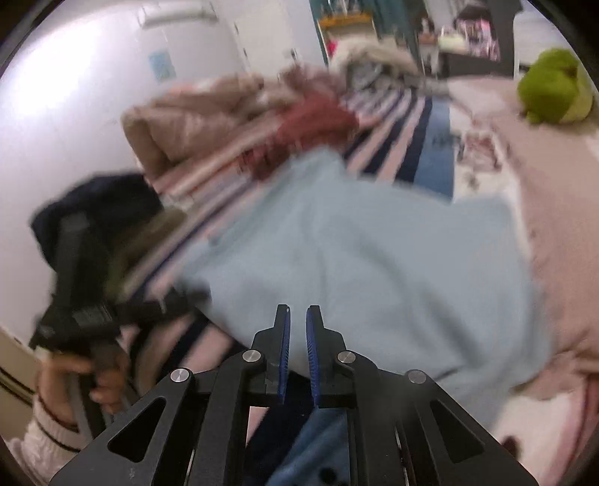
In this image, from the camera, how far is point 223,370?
69 mm

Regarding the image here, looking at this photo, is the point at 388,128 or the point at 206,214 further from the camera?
the point at 388,128

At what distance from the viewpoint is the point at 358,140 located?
1.531 ft

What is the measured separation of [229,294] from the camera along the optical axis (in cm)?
21.8

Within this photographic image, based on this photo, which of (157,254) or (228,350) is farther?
(157,254)

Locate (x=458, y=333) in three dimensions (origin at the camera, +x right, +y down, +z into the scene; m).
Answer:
(0.129, 0.062, 0.139)

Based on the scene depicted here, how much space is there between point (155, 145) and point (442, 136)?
0.84 meters

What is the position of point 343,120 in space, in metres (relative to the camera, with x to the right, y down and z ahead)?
(0.108, -0.288, 0.426)

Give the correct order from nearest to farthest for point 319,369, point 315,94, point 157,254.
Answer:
point 319,369 < point 157,254 < point 315,94

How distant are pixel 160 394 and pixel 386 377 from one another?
77 millimetres

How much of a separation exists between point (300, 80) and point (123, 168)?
1937 millimetres

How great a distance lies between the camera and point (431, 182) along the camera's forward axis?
0.29 metres

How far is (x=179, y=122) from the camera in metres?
0.61

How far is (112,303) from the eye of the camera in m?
0.12

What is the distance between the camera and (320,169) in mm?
327

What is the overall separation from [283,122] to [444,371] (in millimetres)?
553

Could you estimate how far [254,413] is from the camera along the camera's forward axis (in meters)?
0.15
